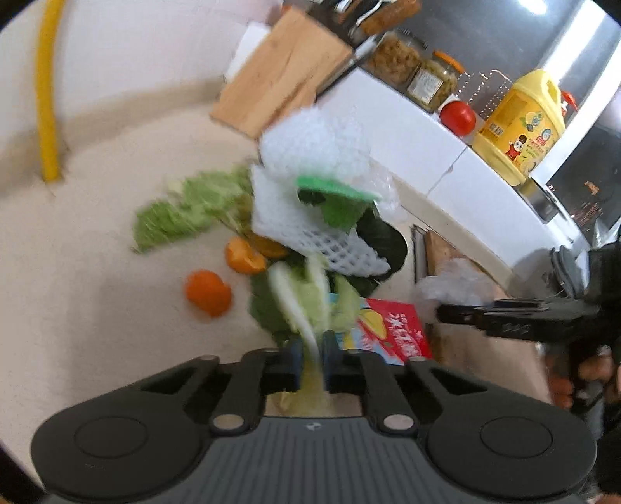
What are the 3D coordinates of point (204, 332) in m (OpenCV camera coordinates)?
(-0.075, 0.044, 0.189)

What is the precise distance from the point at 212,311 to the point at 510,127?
0.520m

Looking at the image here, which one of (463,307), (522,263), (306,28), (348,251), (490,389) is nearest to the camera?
(490,389)

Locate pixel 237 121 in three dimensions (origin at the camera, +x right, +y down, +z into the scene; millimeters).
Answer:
(-116, -228, 397)

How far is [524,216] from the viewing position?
45.6 centimetres

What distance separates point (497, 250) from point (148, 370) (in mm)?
618

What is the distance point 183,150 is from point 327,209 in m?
0.221

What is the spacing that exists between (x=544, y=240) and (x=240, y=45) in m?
0.717

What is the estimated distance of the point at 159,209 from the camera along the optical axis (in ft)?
0.674

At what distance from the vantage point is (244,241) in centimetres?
24.1

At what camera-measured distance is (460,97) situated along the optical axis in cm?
46.8

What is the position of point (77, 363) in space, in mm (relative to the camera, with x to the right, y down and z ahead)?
(-144, 58, 127)

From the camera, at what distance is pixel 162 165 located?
276 millimetres

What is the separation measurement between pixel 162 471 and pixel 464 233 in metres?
0.576

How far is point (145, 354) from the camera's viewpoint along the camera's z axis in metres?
0.157

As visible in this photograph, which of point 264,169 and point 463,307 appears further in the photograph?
point 463,307

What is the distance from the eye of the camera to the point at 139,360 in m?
0.152

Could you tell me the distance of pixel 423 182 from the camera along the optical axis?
1.599 ft

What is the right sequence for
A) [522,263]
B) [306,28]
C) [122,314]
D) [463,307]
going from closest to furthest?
[122,314], [463,307], [306,28], [522,263]

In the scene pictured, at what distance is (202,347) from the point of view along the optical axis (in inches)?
7.14

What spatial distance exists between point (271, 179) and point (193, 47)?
0.316 meters

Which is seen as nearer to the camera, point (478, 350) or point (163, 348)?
point (163, 348)

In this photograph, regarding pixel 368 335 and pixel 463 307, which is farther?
pixel 463 307
